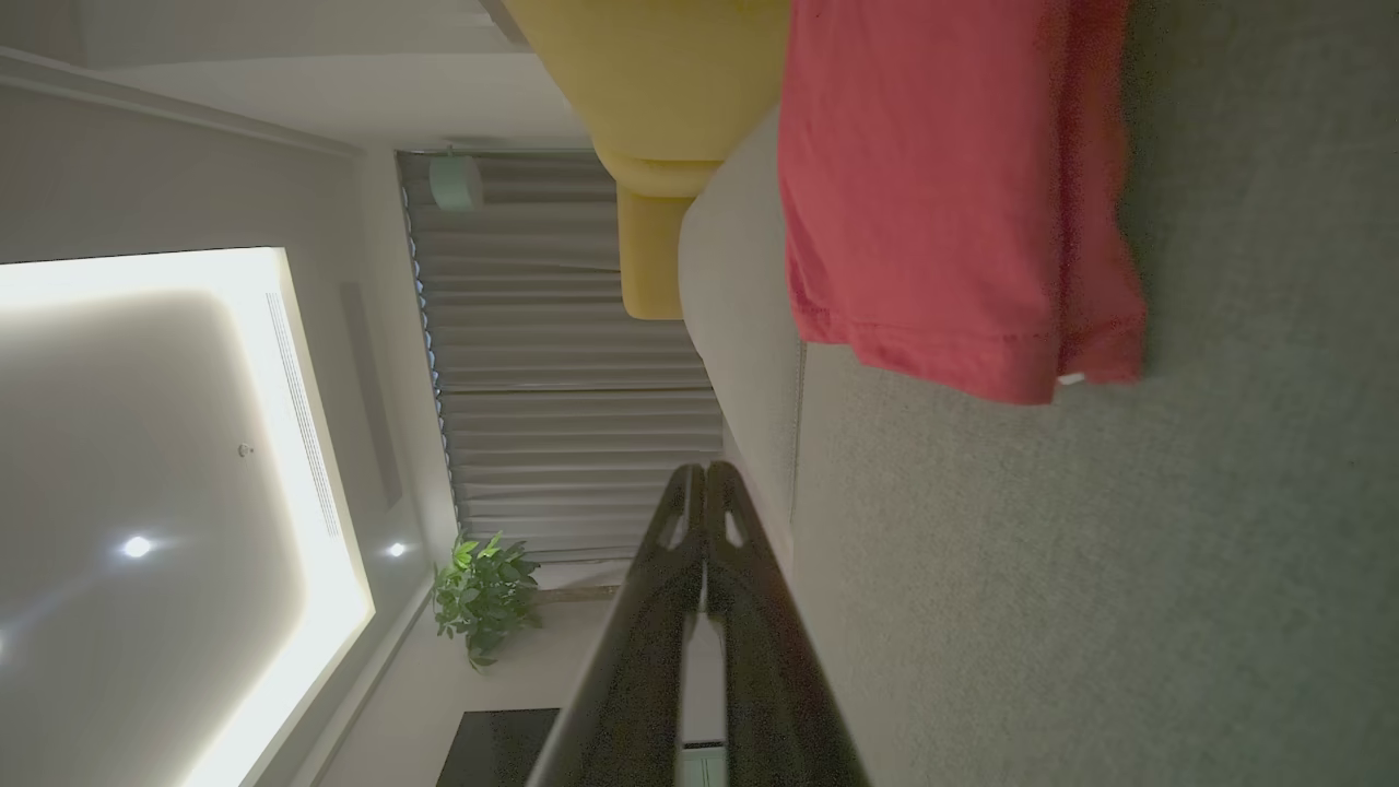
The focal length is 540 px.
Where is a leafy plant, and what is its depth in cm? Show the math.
Pixel: (483, 583)
Edge pixels: (479, 543), (495, 660)
Span in pixels = sqrt((495 - 479)^2 + (660 - 543)^2) = 118 px
True span: about 75.2 cm
Depth = focal length * true span / span in pixels = 540 * 75.2 / 118 = 344.1 cm
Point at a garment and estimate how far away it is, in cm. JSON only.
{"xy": [954, 134], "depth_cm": 13.1}
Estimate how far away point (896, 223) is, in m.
0.16
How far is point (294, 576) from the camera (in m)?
2.96
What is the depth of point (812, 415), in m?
0.38
